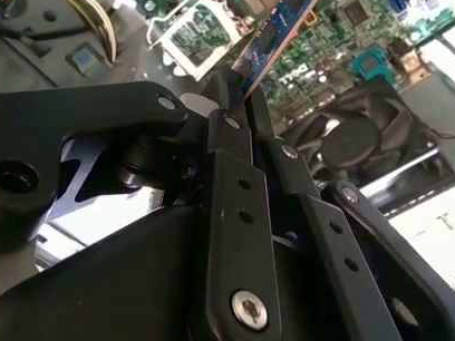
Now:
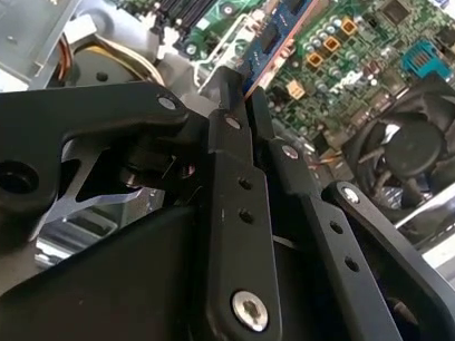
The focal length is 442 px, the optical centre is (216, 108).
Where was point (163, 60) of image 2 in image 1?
[118, 11]
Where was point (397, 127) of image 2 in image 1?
[338, 122]
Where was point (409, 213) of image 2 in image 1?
hidden
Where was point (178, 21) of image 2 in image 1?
out of view
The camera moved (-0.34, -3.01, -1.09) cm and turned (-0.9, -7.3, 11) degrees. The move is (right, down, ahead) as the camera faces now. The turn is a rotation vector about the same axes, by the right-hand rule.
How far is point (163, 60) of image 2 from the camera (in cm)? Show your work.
Match in image 1: (118, 11)
Lens distortion: small
Without the rotation = (118, 11) rotated by (0.9, 7.3, -11) degrees = (158, 21)
Disparity in y = 21 − 60 = -39 px
Pixels from centre = 21 − 108 = -87 px
Depth = (focal length × move down − pixels from centre × move ahead) ÷ disparity = (442 × (-3.01) − (-87) × (-1.09)) ÷ (-39) = (-1330.42 − 94.83) ÷ (-39) = -1425.25 ÷ (-39) = 36.5 cm
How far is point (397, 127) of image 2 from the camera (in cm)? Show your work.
Match in image 1: (338, 122)
Lens distortion: small
Without the rotation = (338, 122) rotated by (0.9, 7.3, -11) degrees = (401, 85)
Disparity in y = 85 − 127 = -42 px
Pixels from centre = 85 − 108 = -23 px
Depth = (focal length × move down − pixels from centre × move ahead) ÷ disparity = (442 × (-3.01) − (-23) × (-1.09)) ÷ (-42) = (-1330.42 − 25.07) ÷ (-42) = -1355.49 ÷ (-42) = 32.3 cm
